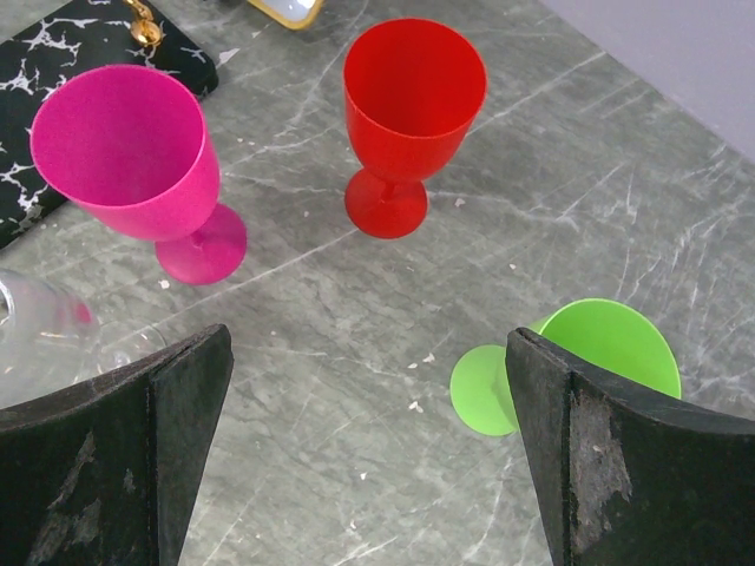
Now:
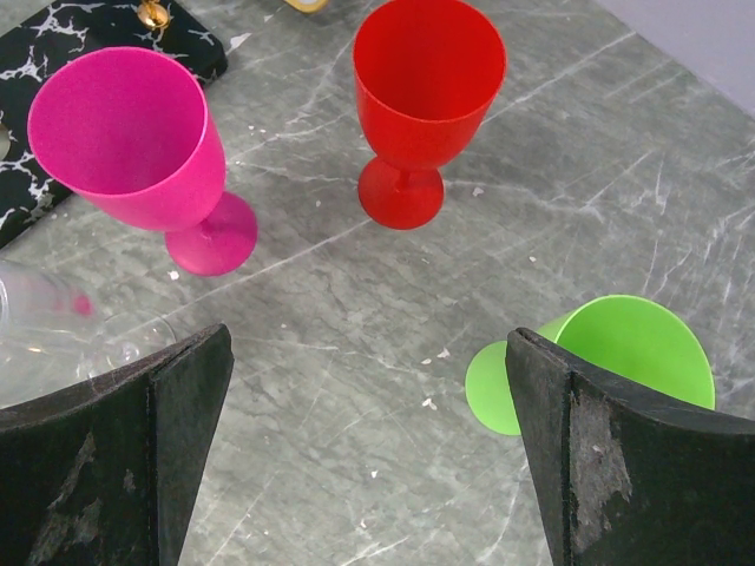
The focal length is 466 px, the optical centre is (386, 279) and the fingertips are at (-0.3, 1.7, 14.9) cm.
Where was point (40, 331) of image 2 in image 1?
[43, 340]
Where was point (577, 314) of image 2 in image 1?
[554, 317]
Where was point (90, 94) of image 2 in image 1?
[89, 111]
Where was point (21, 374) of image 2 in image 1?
[22, 381]
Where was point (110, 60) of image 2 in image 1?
[109, 78]
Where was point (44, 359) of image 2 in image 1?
[45, 367]
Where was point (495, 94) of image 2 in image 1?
[477, 112]
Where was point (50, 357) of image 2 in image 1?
[50, 366]
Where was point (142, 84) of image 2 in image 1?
[140, 101]
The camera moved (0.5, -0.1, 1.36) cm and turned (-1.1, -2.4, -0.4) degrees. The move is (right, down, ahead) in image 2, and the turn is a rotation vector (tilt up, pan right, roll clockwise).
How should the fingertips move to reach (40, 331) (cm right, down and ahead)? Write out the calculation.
Same point in image 1: (43, 340)
Lens distortion: small
Without the rotation = (43, 340) rotated by (1.1, 2.4, 0.4) degrees = (73, 327)
Shift in x = 73 − 40 = 33 px
Pixels from centre = 73 − 386 = -313 px
Depth = (focal length × move right − pixels from centre × move ahead) / shift = (466 × 0.5 − (-313) × 1.36) / 33 = (233 − (-425.68)) / 33 = 658.68 / 33 = 20.0 cm
Right of the camera ≈ -15.1 cm
Down from the camera ≈ 2.3 cm
From the fingertips = (right, down, depth) − fingertips = (-15.1, 2.3, 20.0) − (-0.3, 1.7, 14.9) = (-14.8, 0.6, 5.1) cm
Between the fingers? no
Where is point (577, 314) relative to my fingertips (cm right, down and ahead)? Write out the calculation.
Same point in image 1: (554, 317)
Lens distortion: small
Without the rotation = (554, 317) rotated by (1.1, 2.4, 0.4) degrees = (576, 310)
Shift in y = 310 − 314 = -4 px, too small to triangulate
Estimated depth ≈ 22.0 cm
Right of the camera = (x − centre x) × depth / focal length = (577 − 386) × 22.0 / 466 = 9.0 cm
Down from the camera = (y − centre y) × depth / focal length = (314 − 279) × 22.0 / 466 = 1.7 cm
From the fingertips = (right, down, depth) − fingertips = (9.0, 1.7, 22.0) − (-0.3, 1.7, 14.9) = (9.3, 0.0, 7.1) cm
Between the fingers? no
